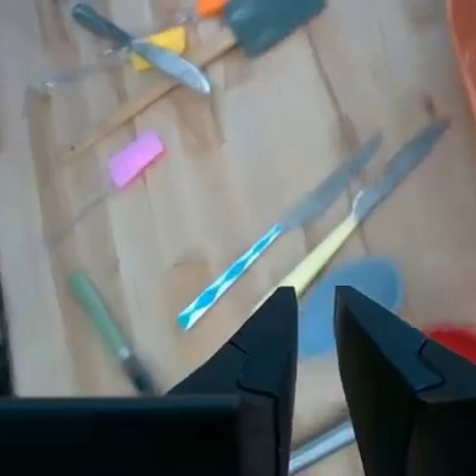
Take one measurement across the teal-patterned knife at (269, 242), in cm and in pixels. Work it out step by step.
Real size ~ 22.4 cm
Opposite edges: (179, 323), (380, 145)
Apparent size = sqrt((380 - 179)**2 + (323 - 145)**2) = 268 px
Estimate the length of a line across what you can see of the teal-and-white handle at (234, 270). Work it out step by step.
Real size ~ 12.2 cm
Opposite edges: (179, 326), (280, 225)
Apparent size = sqrt((280 - 179)**2 + (326 - 225)**2) = 143 px
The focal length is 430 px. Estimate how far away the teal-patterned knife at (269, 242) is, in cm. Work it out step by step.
Depth = focal length * real size / apparent size = 430 * 22.4 / 268 = 35.9 cm
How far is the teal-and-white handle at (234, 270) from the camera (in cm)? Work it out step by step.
Depth = focal length * real size / apparent size = 430 * 12.2 / 143 = 36.7 cm
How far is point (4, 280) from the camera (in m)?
0.438
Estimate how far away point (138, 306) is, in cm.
39.2
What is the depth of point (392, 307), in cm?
31.4
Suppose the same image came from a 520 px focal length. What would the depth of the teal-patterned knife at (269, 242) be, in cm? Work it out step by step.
Depth = focal length * real size / apparent size = 520 * 22.4 / 268 = 43.5 cm
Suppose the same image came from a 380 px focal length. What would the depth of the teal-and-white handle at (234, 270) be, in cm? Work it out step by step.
Depth = focal length * real size / apparent size = 380 * 12.2 / 143 = 32.4 cm
